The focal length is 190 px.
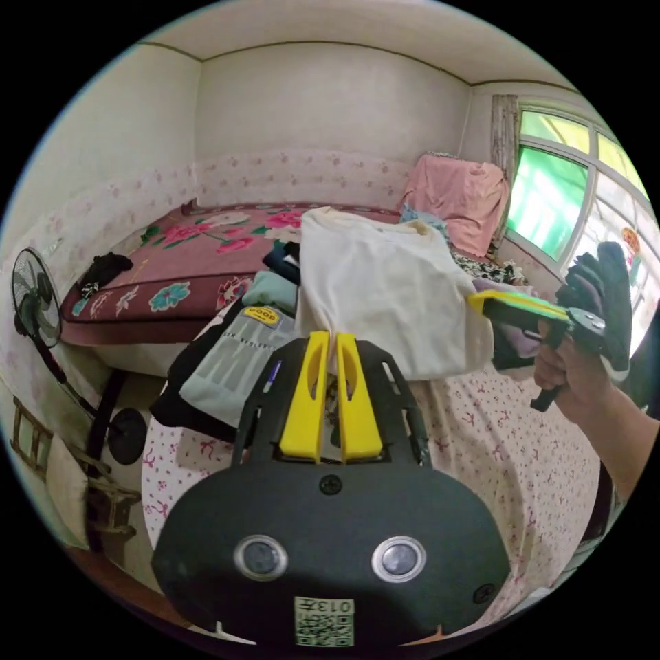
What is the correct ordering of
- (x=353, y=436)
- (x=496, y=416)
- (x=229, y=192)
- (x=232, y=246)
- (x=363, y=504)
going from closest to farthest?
(x=363, y=504), (x=353, y=436), (x=496, y=416), (x=232, y=246), (x=229, y=192)

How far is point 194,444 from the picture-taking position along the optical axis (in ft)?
0.720

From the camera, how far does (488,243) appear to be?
1.188 meters

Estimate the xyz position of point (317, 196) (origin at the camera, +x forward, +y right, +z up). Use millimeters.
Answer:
(1784, -160, 1476)

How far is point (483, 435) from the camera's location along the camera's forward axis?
0.258 metres

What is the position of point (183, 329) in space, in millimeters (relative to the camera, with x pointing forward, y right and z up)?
(561, -524, 14)

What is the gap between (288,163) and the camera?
4.990 feet

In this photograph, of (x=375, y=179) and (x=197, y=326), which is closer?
(x=197, y=326)

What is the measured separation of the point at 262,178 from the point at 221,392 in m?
2.308

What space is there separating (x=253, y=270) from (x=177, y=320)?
335mm

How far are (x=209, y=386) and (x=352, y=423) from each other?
16.0cm

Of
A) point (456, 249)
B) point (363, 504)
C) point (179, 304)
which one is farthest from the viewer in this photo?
point (456, 249)

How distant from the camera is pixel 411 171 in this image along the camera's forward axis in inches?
63.37

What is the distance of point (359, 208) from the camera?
175.1cm

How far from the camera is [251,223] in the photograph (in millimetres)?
1184

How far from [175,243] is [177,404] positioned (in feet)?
4.288

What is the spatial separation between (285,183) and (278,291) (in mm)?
2107

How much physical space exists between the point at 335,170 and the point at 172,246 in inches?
67.99

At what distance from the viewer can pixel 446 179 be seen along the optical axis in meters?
1.196

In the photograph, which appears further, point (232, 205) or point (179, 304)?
point (232, 205)

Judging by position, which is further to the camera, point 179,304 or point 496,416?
point 179,304

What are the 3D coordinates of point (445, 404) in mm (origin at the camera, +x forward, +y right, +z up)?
(303, 208, -129)

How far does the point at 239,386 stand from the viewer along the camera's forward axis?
0.578ft
